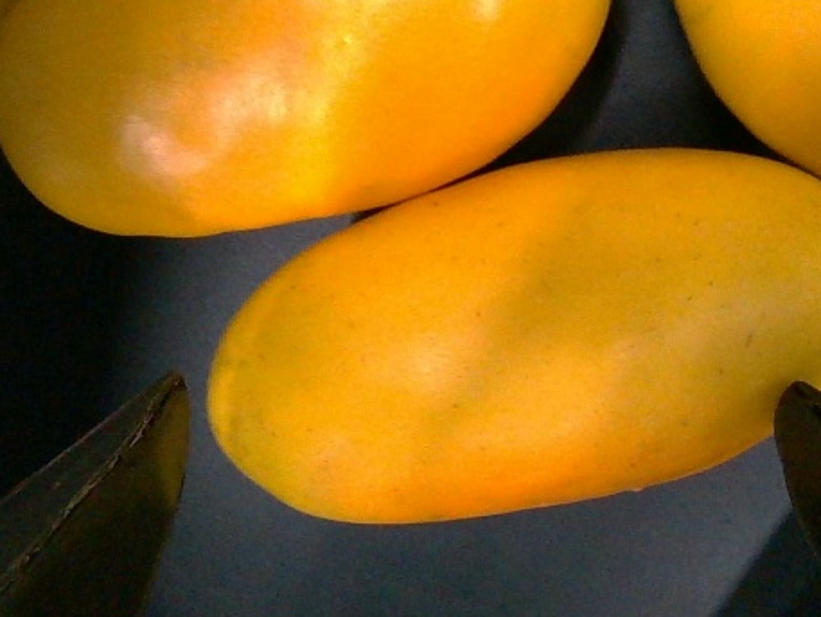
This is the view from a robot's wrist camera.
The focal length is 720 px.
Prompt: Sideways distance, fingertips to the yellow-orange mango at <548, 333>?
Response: Right 0.9 centimeters

